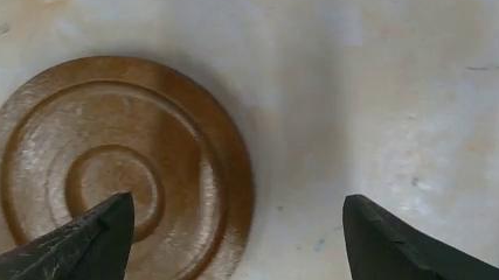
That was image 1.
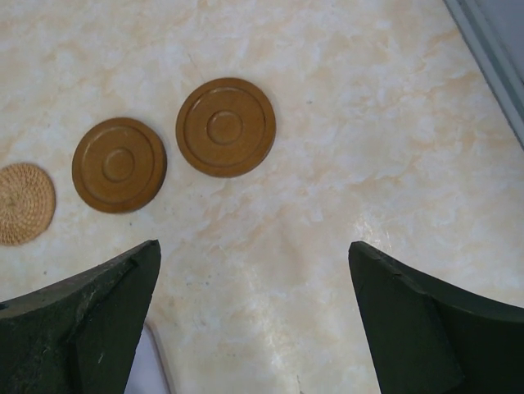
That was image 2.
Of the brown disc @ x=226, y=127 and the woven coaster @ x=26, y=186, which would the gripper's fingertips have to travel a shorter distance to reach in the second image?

the brown disc

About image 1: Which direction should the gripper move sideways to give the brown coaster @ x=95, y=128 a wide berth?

right

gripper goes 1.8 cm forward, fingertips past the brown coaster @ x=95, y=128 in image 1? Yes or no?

no

